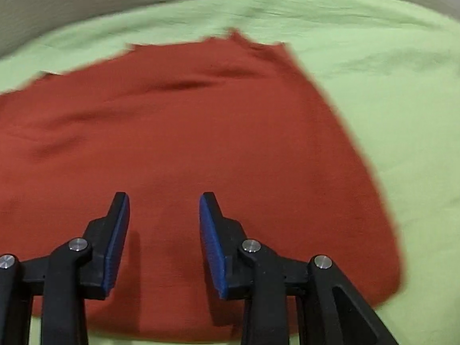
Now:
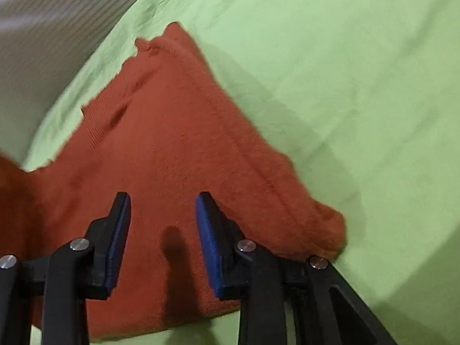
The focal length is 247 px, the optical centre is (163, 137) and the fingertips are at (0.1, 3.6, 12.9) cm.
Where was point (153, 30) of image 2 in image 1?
[251, 31]
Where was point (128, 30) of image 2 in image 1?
[221, 11]
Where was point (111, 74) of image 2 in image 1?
[182, 35]
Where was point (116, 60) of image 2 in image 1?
[192, 26]
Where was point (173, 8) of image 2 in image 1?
[279, 27]
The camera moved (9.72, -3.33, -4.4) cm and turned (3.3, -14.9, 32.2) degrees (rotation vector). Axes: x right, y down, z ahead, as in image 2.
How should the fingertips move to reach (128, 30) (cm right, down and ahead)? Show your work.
In image 1: (221, 11)
Lens distortion: noticeable, but triangulation still works here
With the camera's turn undone = (221, 11) rotated by (-3.3, 14.9, -32.2) degrees = (210, -8)
Disparity in x = 210 - 128 = 82 px
Pixels from centre = 210 - 163 = 47 px
Depth = (focal length · move right - pixels from centre · move ahead) / disparity = (247 · 9.72 - 47 · (-4.4)) / 82 = (2400.84 - (-206.8)) / 82 = 2607.64 / 82 = 31.8 cm
Right of the camera ≈ -4.8 cm
Down from the camera ≈ -14.7 cm
From the fingertips = (right, down, depth) - fingertips = (-4.8, -14.7, 31.8) - (0.1, 3.6, 12.9) = (-4.9, -18.3, 18.9) cm
Between the fingers? no
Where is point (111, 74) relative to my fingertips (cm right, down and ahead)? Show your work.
In image 1: (182, 35)
Lens distortion: small
With the camera's turn undone = (182, 35) rotated by (-3.3, 14.9, -32.2) degrees = (190, 36)
Disparity in x = 190 - 111 = 79 px
Pixels from centre = 190 - 163 = 27 px
Depth = (focal length · move right - pixels from centre · move ahead) / disparity = (247 · 9.72 - 27 · (-4.4)) / 79 = (2400.84 - (-118.8)) / 79 = 2519.64 / 79 = 31.9 cm
Right of the camera ≈ -7.0 cm
Down from the camera ≈ -8.4 cm
From the fingertips = (right, down, depth) - fingertips = (-7.0, -8.4, 31.9) - (0.1, 3.6, 12.9) = (-7.1, -12.0, 19.0) cm
Between the fingers? no
